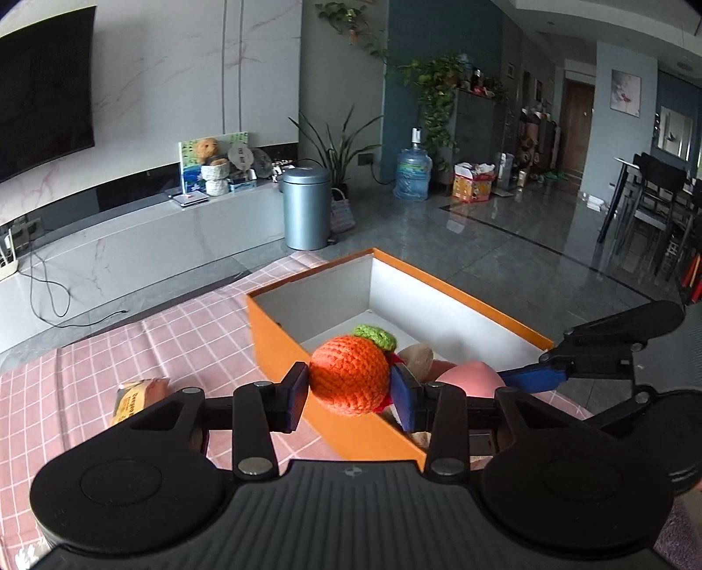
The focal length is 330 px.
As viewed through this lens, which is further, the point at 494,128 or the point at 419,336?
the point at 494,128

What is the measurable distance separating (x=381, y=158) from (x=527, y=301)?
159.7cm

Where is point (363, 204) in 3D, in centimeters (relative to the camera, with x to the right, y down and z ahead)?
(7.5, -64.1, 234.4)

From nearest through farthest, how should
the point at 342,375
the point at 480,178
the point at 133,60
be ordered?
the point at 342,375
the point at 133,60
the point at 480,178

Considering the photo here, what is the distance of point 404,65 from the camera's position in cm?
206.9

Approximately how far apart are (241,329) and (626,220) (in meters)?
3.283

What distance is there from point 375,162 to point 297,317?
223.4 cm

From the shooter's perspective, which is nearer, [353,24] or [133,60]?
[133,60]

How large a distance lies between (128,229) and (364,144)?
5.652ft

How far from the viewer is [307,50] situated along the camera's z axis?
1.597m

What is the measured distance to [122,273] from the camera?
120.4cm

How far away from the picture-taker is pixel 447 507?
0.162 feet

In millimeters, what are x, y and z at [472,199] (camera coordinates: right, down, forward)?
(1020, -802, 2611)

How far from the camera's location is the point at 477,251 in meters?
1.778

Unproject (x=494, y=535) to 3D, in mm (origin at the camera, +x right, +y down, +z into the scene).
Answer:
(25, 42, 41)

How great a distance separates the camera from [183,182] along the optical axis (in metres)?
1.465

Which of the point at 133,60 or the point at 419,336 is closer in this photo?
the point at 419,336

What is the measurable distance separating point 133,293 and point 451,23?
3.258 metres

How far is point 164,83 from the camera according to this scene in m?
1.148

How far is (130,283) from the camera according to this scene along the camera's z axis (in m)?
1.251

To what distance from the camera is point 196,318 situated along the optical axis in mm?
508

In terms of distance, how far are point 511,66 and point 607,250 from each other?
276.0 cm

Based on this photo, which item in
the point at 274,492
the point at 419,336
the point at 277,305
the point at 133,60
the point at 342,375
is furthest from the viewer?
the point at 133,60
